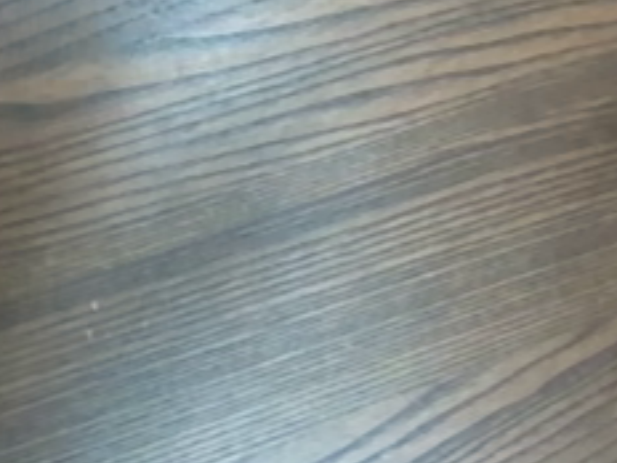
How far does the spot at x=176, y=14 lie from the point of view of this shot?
It's 12.0in away.
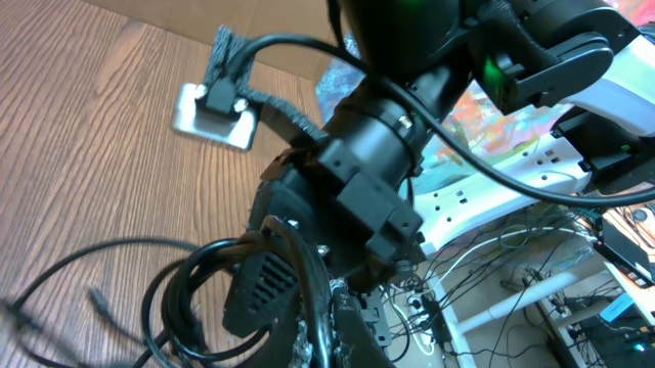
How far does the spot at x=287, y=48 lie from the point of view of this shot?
It's 30.8in away.
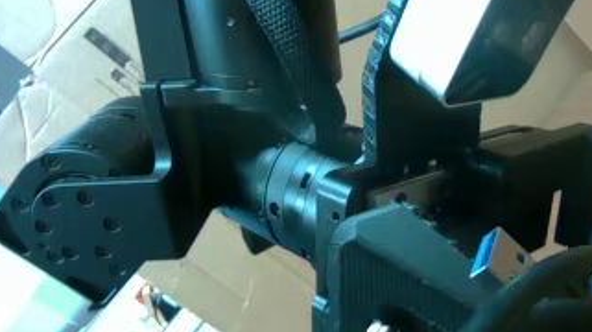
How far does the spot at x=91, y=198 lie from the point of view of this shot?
It's 9.3in away.
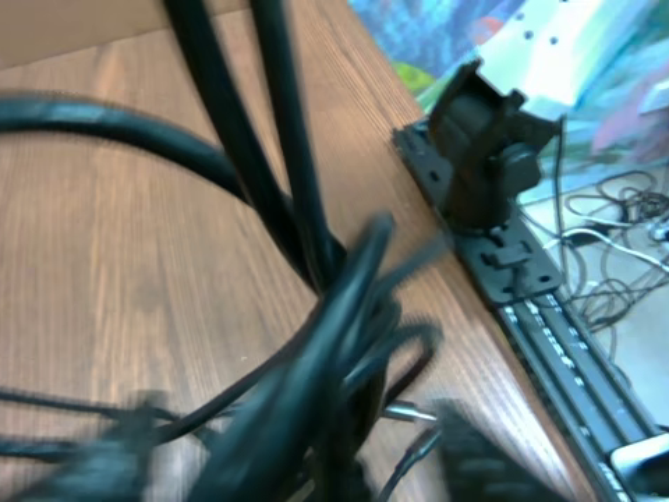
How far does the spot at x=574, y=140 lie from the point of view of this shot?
It's 54.3in away.
